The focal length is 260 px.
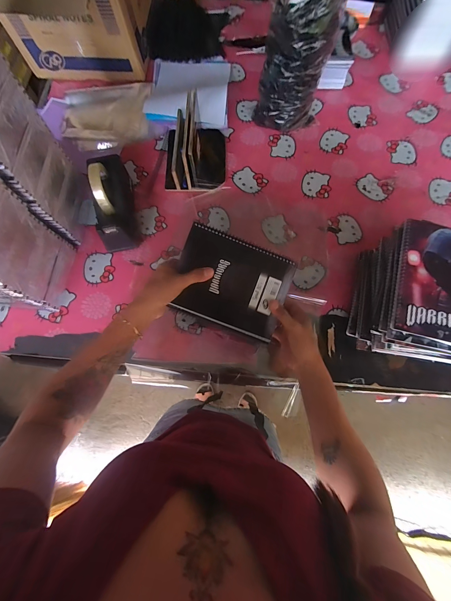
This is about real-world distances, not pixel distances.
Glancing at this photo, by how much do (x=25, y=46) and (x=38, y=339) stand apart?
839 mm

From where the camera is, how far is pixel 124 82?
0.83 metres

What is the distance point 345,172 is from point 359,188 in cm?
5.7

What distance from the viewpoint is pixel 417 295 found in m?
0.42

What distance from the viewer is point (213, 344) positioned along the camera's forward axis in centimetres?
59.1

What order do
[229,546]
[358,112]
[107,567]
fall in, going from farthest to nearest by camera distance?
[358,112] → [229,546] → [107,567]

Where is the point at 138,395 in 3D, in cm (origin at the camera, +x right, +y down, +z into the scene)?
(-46.2, 50.2, 140.2)

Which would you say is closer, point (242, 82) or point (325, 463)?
point (325, 463)

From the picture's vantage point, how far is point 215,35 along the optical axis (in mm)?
880

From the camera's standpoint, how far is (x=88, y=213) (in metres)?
0.69

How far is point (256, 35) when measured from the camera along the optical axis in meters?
0.88

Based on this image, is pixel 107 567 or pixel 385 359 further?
pixel 385 359

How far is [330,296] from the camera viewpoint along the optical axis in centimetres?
60.6

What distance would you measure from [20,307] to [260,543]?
0.67 m

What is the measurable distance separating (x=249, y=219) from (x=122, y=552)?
63.0cm

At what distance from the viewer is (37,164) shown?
0.50 m

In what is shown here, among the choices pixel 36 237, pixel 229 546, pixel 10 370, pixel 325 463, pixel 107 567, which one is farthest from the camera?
pixel 10 370

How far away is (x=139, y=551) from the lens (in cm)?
18.9

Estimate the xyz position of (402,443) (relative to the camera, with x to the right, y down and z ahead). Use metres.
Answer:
(0.919, 0.743, 1.375)

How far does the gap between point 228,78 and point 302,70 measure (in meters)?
0.35

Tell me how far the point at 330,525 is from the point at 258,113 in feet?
2.84

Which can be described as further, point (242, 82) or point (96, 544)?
point (242, 82)

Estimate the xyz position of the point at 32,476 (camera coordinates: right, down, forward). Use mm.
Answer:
(-227, 207, 311)
